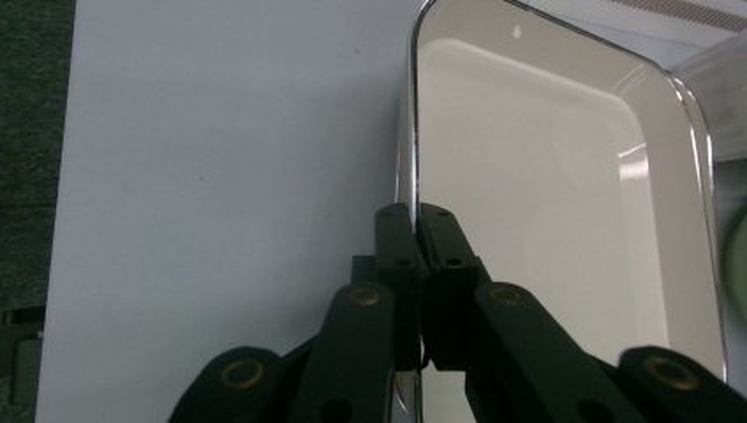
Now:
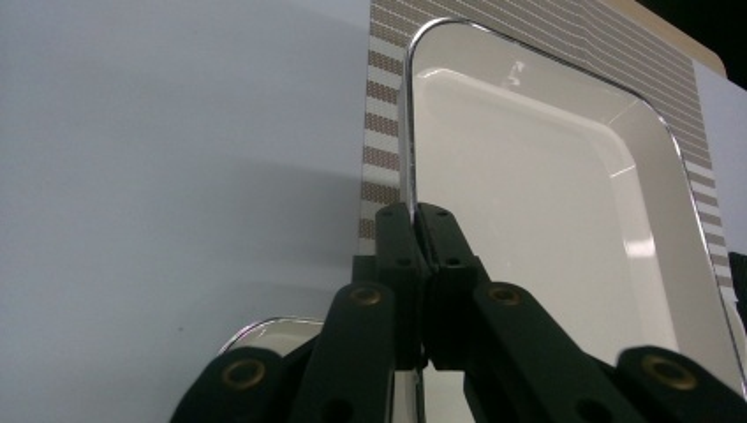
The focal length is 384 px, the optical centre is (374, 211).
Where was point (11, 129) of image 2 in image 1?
out of view
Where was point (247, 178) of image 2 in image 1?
out of view
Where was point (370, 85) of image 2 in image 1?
out of view
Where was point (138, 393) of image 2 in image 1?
[328, 114]
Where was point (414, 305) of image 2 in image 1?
on the gripper
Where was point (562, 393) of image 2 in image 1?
on the gripper
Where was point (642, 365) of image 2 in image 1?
on the gripper
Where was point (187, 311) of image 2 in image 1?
[363, 37]
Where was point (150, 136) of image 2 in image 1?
out of view
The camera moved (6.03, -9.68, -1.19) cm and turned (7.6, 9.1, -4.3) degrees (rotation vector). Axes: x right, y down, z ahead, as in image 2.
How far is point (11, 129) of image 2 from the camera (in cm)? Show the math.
Match in image 1: out of view, so can't triangulate
Estimated depth ≈ 15.7 cm
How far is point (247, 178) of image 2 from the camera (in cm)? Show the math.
Match in image 1: out of view, so can't triangulate
Estimated depth ≈ 19.8 cm
